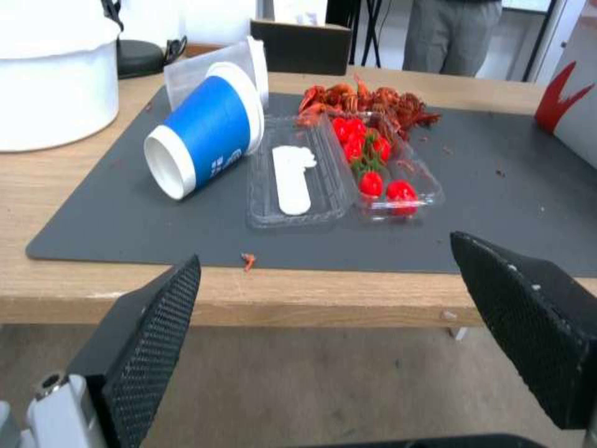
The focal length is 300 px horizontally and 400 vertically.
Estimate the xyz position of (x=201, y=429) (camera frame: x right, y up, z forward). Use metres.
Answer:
(-0.266, -0.416, 0.844)

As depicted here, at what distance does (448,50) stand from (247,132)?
1295mm

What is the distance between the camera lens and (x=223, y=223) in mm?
306

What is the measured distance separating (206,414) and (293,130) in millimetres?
710

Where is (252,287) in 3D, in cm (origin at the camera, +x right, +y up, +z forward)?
(-3.7, -3.6, 25.5)

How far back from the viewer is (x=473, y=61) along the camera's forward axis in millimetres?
1292

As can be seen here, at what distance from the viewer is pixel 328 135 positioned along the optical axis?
0.399m

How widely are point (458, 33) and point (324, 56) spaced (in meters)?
0.882

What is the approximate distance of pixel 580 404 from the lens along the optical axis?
0.071 m

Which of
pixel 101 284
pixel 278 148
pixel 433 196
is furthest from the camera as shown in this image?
pixel 278 148

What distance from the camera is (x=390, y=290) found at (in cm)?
26.4

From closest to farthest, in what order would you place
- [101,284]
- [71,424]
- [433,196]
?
[71,424]
[101,284]
[433,196]

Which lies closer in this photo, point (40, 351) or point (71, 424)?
point (71, 424)

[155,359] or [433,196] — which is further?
[433,196]

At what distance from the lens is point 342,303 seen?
251mm

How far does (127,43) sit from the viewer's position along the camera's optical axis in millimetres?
655

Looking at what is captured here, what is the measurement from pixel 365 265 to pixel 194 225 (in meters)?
0.167

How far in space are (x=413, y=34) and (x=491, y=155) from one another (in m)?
1.045

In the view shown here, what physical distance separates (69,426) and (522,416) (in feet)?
4.364

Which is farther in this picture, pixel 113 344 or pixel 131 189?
pixel 131 189

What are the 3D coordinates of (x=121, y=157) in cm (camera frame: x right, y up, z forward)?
(-21.7, 6.7, 37.3)

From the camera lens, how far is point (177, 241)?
0.924 ft

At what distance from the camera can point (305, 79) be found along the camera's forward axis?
26.88 inches
